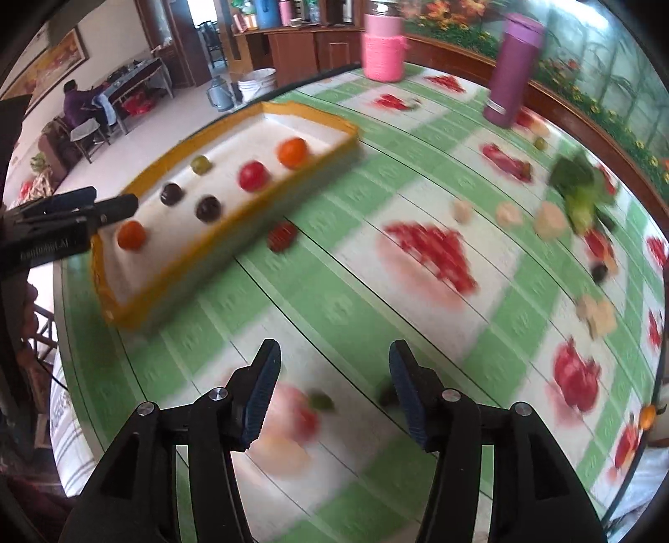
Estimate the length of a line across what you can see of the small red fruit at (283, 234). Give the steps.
Physical size ≈ 2.9 cm
Endpoints: (270, 249), (294, 224)
Apparent size = √((294 − 270)² + (249 − 224)²) = 35 px
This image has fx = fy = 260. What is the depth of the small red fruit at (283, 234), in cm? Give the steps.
Distance = focal length × physical size ÷ apparent size = 260 × 2.9 ÷ 35 = 21.5 cm
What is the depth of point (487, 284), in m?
0.191
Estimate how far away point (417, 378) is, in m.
0.085
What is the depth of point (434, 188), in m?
0.240
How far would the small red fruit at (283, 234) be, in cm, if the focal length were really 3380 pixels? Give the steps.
Distance = focal length × physical size ÷ apparent size = 3380 × 2.9 ÷ 35 = 280.1 cm
